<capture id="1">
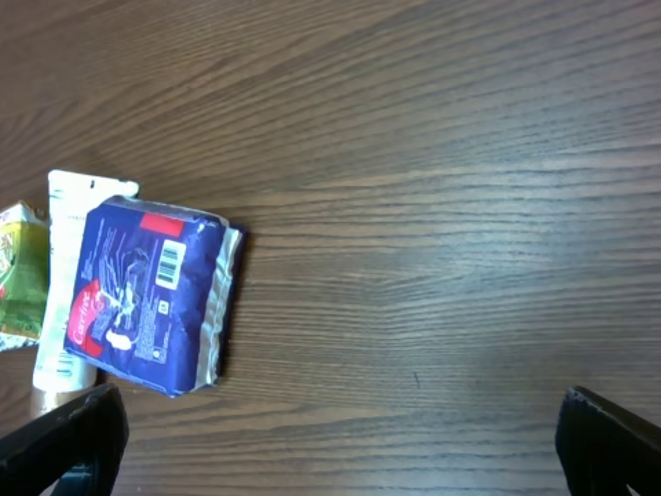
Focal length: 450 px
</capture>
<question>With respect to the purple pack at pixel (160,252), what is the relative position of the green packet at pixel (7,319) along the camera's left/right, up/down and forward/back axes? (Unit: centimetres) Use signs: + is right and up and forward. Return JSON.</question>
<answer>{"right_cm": -16.1, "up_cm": -5.8, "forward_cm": 6.8}</answer>
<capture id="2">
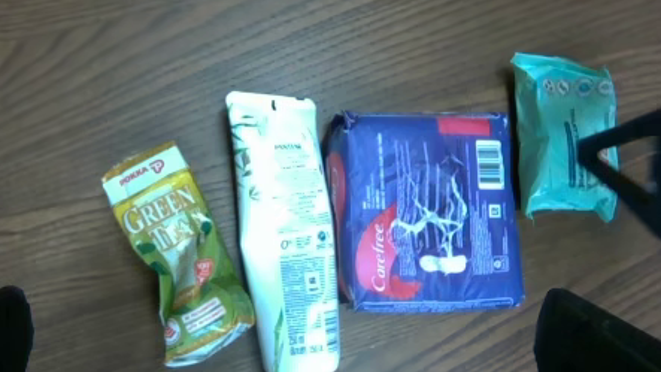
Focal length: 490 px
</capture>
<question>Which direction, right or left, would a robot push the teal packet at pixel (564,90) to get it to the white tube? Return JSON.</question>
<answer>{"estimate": "left"}</answer>
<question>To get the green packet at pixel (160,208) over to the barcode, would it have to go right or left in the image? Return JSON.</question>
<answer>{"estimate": "right"}</answer>
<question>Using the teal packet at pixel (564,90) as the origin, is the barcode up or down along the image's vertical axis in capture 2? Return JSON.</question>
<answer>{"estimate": "down"}</answer>
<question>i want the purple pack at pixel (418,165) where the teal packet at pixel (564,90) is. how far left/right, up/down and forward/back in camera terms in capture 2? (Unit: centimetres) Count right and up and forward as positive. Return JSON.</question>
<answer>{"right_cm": 12.9, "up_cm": 5.4, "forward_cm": 5.5}</answer>
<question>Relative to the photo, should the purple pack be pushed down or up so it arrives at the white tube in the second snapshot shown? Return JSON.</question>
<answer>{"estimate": "down"}</answer>
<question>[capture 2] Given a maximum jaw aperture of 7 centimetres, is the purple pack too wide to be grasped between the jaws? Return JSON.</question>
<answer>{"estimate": true}</answer>
